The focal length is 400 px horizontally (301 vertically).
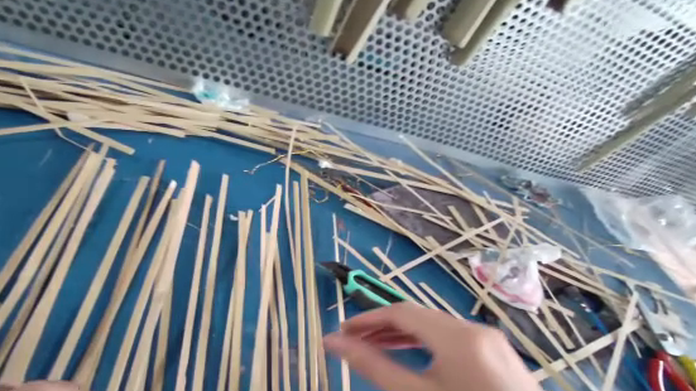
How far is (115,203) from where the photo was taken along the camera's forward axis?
0.949 ft

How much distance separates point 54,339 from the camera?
175 millimetres

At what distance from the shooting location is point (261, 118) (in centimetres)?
49.3

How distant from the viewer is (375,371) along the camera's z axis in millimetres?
168

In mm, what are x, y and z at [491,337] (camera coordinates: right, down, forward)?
(64, 81, 166)

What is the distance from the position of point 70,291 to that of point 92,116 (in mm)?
226

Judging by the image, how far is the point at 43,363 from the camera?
6.38 inches

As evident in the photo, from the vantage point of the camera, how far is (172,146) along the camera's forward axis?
15.02 inches

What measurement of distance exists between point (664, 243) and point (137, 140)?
2.640 feet

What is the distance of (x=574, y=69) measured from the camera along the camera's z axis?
57.2 centimetres

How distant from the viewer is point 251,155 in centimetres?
42.4

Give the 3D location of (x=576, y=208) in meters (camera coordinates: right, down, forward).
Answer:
(0.353, 0.036, 0.682)

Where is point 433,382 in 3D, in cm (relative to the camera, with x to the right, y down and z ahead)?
(3.9, 10.4, 15.2)

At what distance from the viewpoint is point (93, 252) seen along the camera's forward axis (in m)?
0.240
